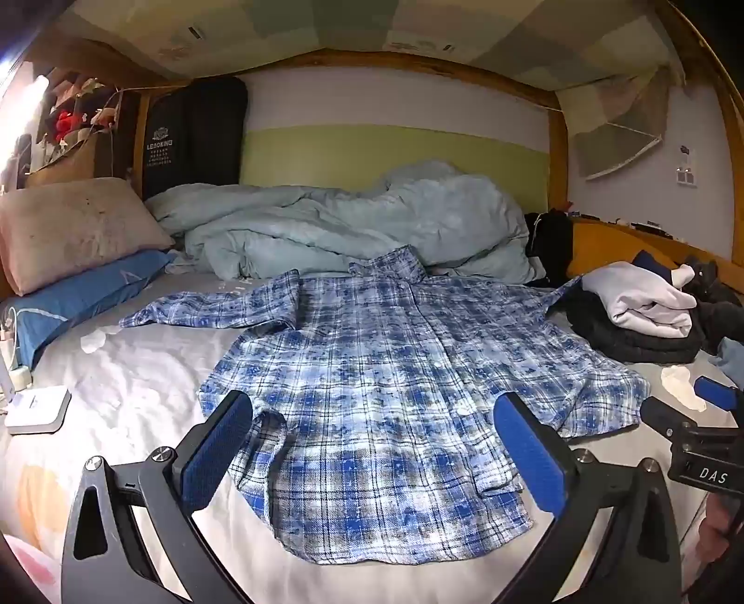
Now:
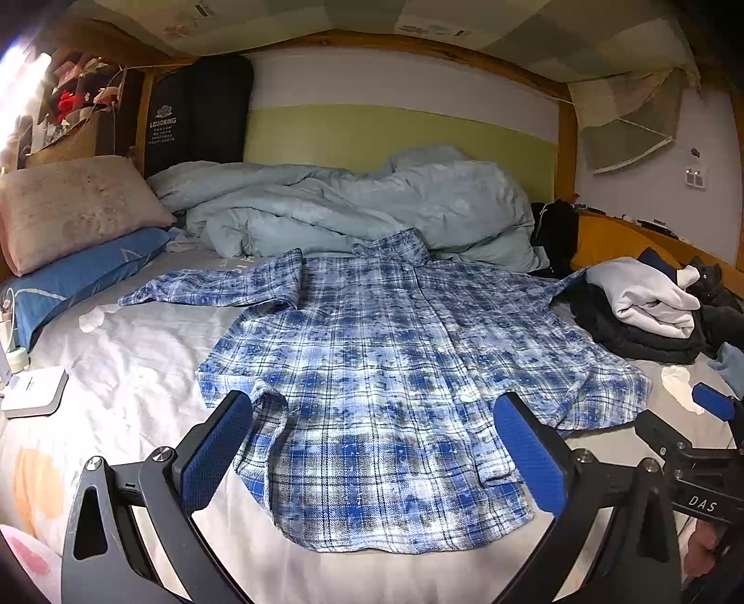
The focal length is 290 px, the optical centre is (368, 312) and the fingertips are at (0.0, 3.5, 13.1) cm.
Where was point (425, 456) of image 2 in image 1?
[422, 469]
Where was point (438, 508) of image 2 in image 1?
[436, 519]
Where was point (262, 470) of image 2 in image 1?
[262, 486]
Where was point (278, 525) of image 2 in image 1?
[279, 538]
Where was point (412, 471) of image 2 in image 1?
[409, 484]
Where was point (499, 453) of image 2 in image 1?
[496, 463]
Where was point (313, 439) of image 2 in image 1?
[312, 456]
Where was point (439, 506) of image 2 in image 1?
[437, 517]
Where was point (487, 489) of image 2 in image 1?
[484, 499]
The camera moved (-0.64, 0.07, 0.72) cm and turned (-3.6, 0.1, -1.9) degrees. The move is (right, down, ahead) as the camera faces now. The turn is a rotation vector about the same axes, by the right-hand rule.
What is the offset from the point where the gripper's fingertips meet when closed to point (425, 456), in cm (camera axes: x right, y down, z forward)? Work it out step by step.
Match in image 1: (422, 469)
Lens distortion: significant, but it mostly cancels in the depth
With the camera's turn undone = (422, 469) rotated by (3.6, -0.1, 1.9) degrees = (415, 448)
Disparity in x = 415 - 425 = -10 px
Pixels from centre = 415 - 368 = 47 px
Depth = (focal length * move right - pixels from centre * move ahead) / disparity = (290 * (-0.64) - 47 * 0.72) / (-10) = (-185.6 - 33.84) / (-10) = -219.44 / (-10) = 21.9 cm
Right of the camera ≈ 4.8 cm
Down from the camera ≈ 12.0 cm
From the fingertips = (right, down, depth) - fingertips = (4.8, 12.0, 21.9) - (0.0, 3.5, 13.1) = (4.8, 8.5, 8.8) cm
Would closing now pinch that exact spot? no
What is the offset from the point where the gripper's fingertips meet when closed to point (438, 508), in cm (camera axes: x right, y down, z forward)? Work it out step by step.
Match in image 1: (436, 519)
Lens distortion: too large to triangulate
Depth ≈ 17.9 cm
Right of the camera ≈ 5.3 cm
Down from the camera ≈ 14.9 cm
From the fingertips = (right, down, depth) - fingertips = (5.3, 14.9, 17.9) - (0.0, 3.5, 13.1) = (5.3, 11.4, 4.8) cm
Would closing now pinch that exact spot? no
